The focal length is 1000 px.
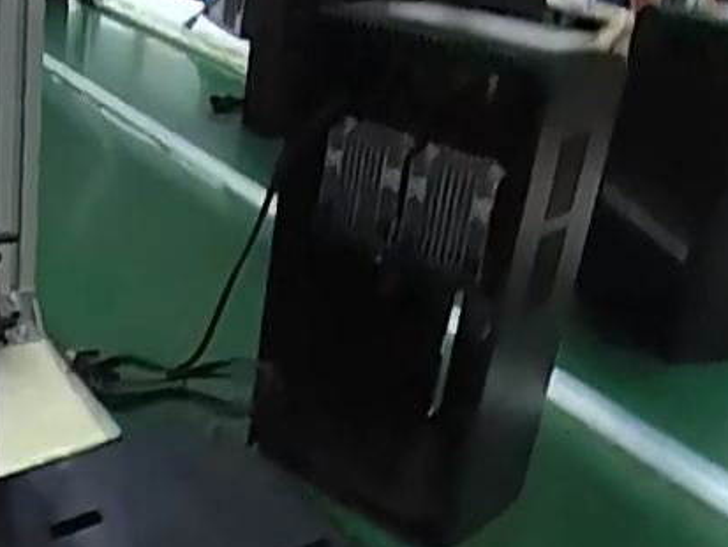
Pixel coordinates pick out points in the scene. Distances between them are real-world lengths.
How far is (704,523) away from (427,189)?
33.8 centimetres

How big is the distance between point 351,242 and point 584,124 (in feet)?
0.590

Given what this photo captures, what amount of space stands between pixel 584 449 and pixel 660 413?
40.3 cm

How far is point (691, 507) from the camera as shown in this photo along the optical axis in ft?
2.523

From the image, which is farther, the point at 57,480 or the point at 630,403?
the point at 630,403

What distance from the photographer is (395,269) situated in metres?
0.709

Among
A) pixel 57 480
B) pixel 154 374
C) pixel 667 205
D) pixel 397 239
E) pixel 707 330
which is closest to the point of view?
pixel 57 480

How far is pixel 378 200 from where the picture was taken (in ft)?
2.272

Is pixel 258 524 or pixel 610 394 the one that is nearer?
pixel 258 524

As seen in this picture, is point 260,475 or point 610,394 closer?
point 260,475

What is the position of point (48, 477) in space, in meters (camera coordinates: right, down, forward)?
(-0.148, 0.095, 0.457)

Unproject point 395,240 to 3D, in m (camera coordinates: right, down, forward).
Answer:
(0.022, -0.023, 0.707)

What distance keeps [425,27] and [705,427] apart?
2.168ft

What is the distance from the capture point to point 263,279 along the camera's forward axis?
72.0 cm

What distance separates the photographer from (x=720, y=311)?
1.097 m

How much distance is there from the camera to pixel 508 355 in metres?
0.708

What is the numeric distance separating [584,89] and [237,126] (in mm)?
1354

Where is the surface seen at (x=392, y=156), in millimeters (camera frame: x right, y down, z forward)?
(19, -80, 685)

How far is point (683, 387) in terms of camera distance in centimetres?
112.0

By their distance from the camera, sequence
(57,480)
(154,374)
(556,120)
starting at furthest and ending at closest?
1. (154,374)
2. (556,120)
3. (57,480)

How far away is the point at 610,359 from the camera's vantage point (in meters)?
1.089

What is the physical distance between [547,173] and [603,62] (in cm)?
7.3

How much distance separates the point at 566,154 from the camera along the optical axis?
0.631 metres
